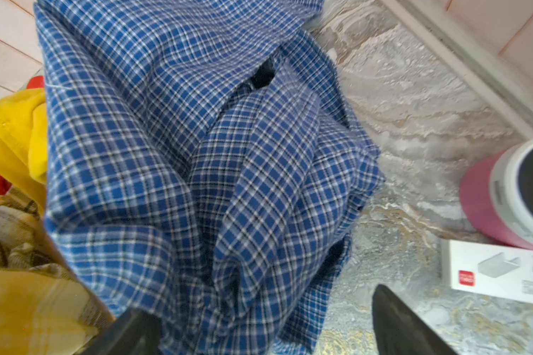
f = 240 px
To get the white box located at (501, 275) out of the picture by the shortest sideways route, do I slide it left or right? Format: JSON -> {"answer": "right"}
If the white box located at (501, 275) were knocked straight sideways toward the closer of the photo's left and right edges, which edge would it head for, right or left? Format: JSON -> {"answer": "right"}
